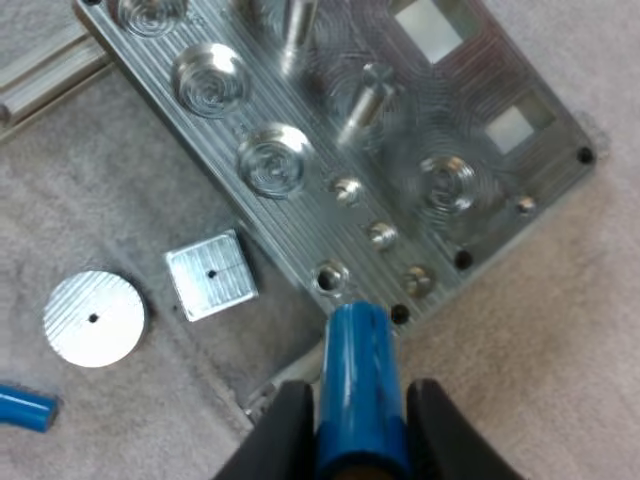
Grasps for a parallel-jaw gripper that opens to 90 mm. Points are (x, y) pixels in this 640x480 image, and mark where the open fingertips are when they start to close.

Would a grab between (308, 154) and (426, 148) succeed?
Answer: No

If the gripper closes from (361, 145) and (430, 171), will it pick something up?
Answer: No

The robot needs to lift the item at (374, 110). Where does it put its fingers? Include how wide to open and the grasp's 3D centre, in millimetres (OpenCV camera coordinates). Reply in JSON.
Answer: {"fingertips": [[332, 82], [396, 125]], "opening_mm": 40, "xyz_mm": [19, -75, 313]}

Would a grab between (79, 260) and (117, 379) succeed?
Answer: Yes

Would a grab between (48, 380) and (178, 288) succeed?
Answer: No

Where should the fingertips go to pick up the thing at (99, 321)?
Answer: [[97, 384], [107, 255]]

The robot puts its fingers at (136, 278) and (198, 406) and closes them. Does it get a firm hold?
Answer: No

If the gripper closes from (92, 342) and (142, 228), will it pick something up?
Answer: No

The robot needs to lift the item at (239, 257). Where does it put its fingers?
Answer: [[159, 297], [263, 258]]

